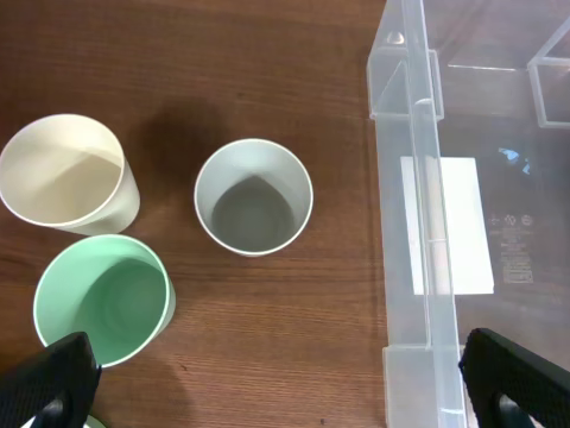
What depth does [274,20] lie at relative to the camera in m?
0.39

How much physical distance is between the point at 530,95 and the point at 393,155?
0.19 m

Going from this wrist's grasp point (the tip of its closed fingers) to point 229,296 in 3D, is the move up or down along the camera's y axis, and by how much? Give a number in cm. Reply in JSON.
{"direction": "down", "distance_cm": 3.3}

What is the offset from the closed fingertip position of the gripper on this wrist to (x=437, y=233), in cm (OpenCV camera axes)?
(8.2, -2.4, 11.0)

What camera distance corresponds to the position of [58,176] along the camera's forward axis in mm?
290

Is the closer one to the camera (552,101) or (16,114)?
(16,114)

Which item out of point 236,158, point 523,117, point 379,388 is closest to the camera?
point 236,158

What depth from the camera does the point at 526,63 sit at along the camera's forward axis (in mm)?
391

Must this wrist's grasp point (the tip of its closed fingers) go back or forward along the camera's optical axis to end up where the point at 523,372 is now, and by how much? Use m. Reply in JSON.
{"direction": "back", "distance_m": 0.022}

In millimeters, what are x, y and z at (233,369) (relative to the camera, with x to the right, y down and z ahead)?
(-40, 121, 300)

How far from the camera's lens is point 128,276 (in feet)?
1.00

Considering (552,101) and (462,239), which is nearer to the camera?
(462,239)

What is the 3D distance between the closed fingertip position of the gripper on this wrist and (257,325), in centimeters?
22.3

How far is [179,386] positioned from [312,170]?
208mm

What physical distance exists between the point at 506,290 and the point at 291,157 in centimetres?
22.7

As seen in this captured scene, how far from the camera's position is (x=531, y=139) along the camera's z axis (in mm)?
375

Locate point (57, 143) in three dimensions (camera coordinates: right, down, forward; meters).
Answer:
(-0.160, -0.050, 0.269)

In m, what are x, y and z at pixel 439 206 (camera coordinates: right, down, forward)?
(0.082, -0.004, 0.204)

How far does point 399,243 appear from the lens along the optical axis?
326 mm

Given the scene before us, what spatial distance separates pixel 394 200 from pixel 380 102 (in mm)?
85

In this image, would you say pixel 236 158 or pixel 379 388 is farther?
pixel 379 388

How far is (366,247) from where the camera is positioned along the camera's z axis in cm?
33.4

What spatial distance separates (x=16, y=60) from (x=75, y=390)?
380 millimetres

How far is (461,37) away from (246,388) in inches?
14.29

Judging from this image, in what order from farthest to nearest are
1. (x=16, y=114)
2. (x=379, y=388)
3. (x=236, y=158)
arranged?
(x=16, y=114) → (x=379, y=388) → (x=236, y=158)

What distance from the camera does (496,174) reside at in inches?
14.22

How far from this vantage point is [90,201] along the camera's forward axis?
0.32m
